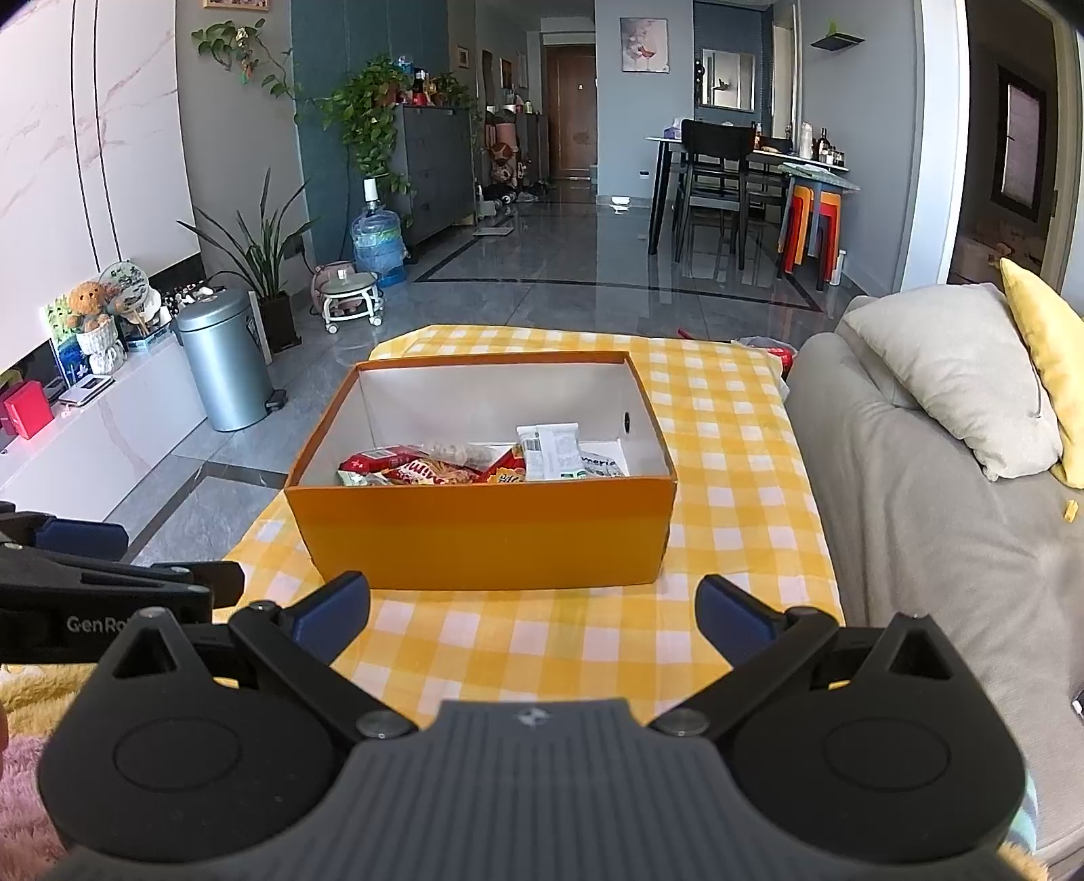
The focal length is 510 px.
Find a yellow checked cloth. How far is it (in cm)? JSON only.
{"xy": [732, 461], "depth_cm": 55.0}
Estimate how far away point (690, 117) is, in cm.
378.1
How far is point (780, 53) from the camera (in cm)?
305.4
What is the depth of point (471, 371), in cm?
52.9
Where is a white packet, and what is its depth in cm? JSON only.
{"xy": [551, 451], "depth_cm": 48.8}
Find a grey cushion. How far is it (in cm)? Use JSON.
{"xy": [961, 373], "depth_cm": 54.6}
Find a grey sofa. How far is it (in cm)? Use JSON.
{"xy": [935, 528], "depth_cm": 47.3}
